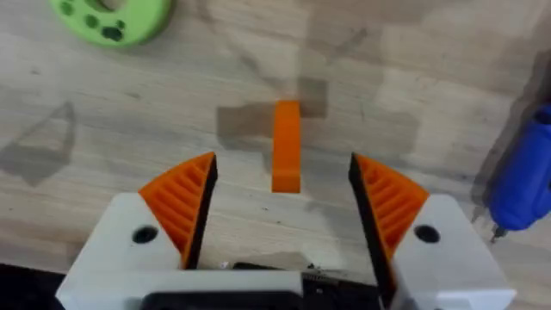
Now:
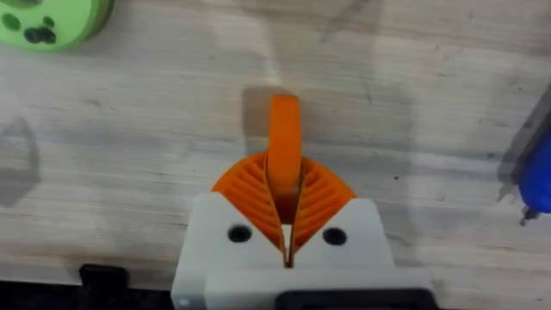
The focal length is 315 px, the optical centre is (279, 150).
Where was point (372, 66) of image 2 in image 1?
[366, 88]
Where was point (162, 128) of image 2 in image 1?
[186, 124]
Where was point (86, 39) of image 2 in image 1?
[144, 42]
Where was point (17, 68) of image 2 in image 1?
[79, 60]
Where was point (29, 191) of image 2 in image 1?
[56, 172]
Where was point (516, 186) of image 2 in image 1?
[487, 208]
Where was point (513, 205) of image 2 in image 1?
[485, 227]
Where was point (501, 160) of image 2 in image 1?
[473, 182]
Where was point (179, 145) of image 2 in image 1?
[198, 141]
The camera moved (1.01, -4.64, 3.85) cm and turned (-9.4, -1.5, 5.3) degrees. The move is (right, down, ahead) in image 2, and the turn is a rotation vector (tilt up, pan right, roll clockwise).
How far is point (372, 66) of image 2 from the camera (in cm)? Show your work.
Same point in image 1: (366, 88)
Lens distortion: small
With the camera's turn undone = (366, 88) rotated by (9.4, 1.5, -5.3) degrees = (371, 23)
Parallax in y = 23 - 66 = -43 px
Pixels from centre = 23 - 150 = -127 px
Depth = (focal length * move down - pixels from centre * move ahead) / parallax = (315 * (-4.64) - (-127) * 3.85) / (-43) = (-1461.6 - (-488.95)) / (-43) = -972.65 / (-43) = 22.6 cm
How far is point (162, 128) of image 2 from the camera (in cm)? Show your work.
Same point in image 1: (186, 124)
Lens distortion: small
With the camera's turn undone = (186, 124) rotated by (9.4, 1.5, -5.3) degrees = (188, 80)
Parallax in y = 80 - 128 = -48 px
Pixels from centre = 80 - 150 = -70 px
Depth = (focal length * move down - pixels from centre * move ahead) / parallax = (315 * (-4.64) - (-70) * 3.85) / (-48) = (-1461.6 - (-269.5)) / (-48) = -1192.1 / (-48) = 24.8 cm
